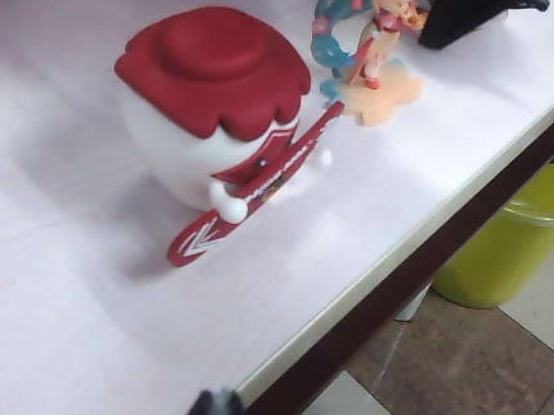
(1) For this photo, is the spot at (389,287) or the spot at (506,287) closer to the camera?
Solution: the spot at (389,287)
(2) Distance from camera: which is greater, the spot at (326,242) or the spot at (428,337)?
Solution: the spot at (428,337)
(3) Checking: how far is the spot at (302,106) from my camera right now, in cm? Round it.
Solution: 28 cm
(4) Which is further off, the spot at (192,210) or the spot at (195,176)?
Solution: the spot at (192,210)
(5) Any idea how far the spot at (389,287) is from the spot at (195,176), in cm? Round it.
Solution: 10 cm
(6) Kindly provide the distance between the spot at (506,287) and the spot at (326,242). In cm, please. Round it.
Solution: 77 cm
